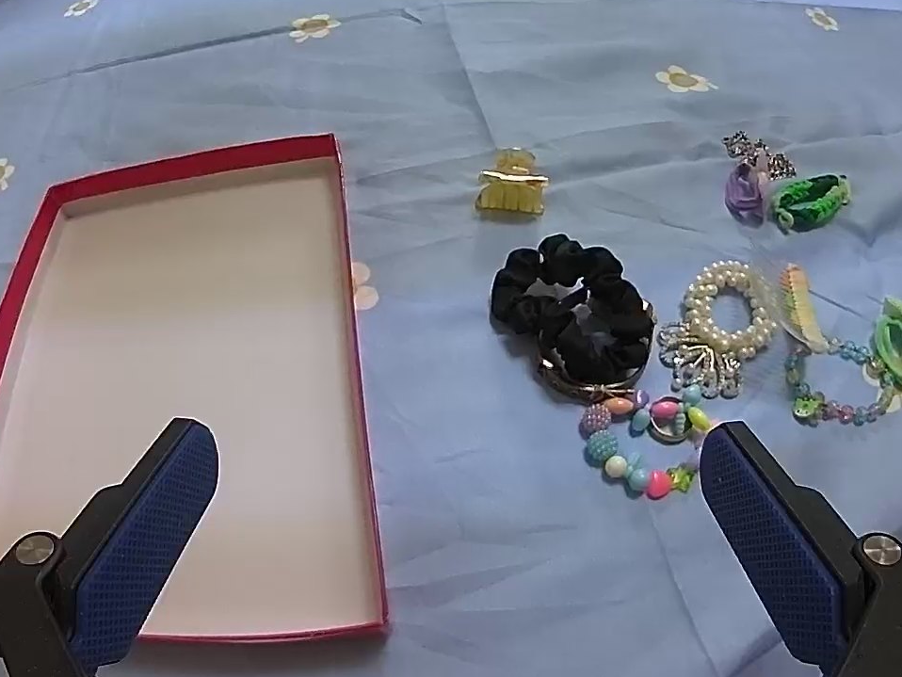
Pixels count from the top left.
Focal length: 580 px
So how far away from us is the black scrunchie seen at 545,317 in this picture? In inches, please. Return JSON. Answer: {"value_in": 10.6}
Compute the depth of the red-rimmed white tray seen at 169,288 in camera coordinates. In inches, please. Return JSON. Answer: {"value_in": 12.0}
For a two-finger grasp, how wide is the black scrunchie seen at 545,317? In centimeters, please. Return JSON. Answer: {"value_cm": 5.8}
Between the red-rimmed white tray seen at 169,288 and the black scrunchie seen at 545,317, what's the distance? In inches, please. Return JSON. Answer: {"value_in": 8.3}
